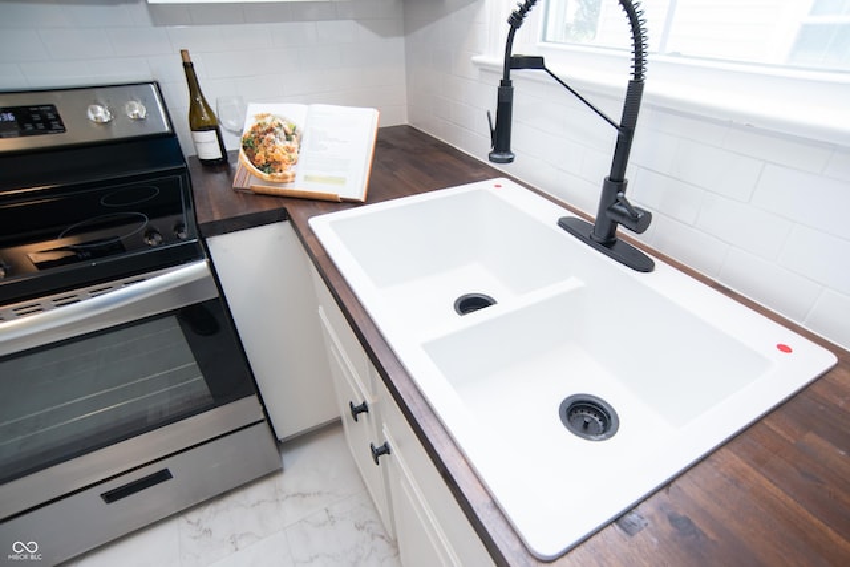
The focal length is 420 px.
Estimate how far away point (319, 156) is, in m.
1.124
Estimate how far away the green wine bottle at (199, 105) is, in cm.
131.3
